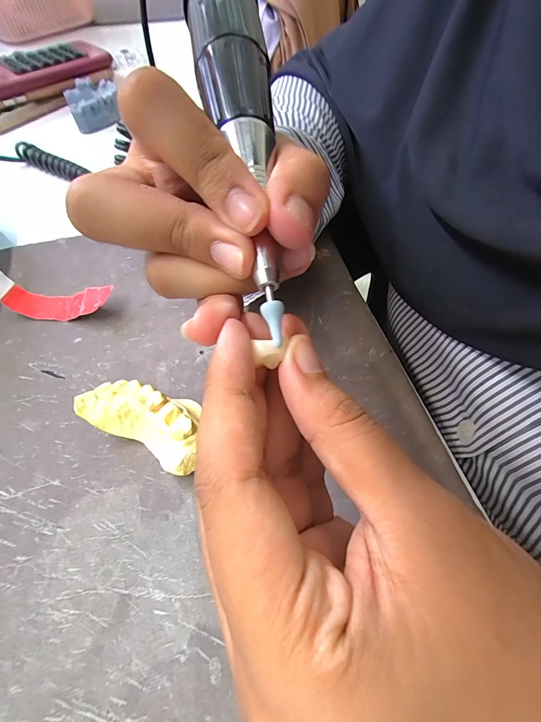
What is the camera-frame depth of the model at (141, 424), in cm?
18.1
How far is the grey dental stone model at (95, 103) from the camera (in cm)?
37.5
